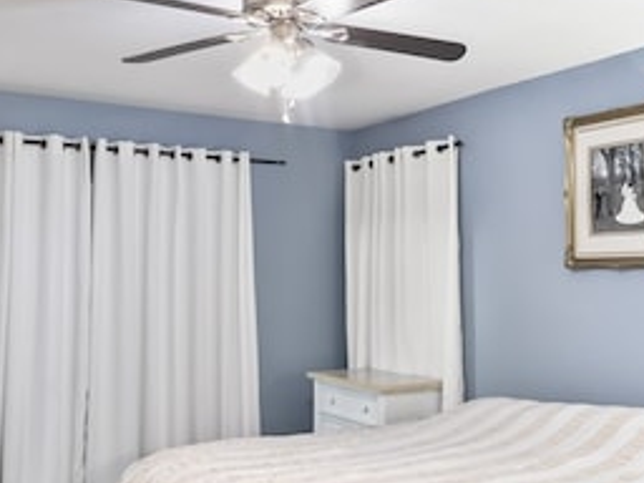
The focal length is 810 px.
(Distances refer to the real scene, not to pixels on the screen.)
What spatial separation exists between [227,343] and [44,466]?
4.03 feet

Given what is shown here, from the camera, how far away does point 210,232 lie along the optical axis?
520 cm

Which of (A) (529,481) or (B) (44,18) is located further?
(B) (44,18)

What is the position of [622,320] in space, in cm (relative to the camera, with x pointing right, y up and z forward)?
(142, -37, 366)

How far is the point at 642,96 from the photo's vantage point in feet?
11.8

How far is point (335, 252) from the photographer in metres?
5.77

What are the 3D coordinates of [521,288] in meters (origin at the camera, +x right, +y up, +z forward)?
(1.09, -0.25, 4.29)

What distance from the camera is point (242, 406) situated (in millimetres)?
5188

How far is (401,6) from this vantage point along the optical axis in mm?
3168

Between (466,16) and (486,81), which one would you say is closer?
(466,16)

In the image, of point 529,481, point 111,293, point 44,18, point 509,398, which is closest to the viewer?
point 529,481

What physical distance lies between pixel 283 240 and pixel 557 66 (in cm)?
230

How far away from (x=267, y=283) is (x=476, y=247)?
155 centimetres

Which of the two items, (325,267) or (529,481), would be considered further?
(325,267)

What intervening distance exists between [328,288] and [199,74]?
6.40 ft

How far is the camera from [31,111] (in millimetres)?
4911

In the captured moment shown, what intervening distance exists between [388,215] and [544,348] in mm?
1511

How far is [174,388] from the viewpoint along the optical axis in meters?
5.03

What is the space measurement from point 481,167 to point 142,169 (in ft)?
6.60

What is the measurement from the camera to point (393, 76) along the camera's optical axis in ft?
14.1

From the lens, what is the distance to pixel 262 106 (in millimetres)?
5153

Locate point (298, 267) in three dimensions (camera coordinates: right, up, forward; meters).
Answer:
(-0.14, -0.19, 5.62)

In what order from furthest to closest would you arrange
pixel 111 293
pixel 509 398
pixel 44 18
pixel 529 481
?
1. pixel 111 293
2. pixel 509 398
3. pixel 44 18
4. pixel 529 481
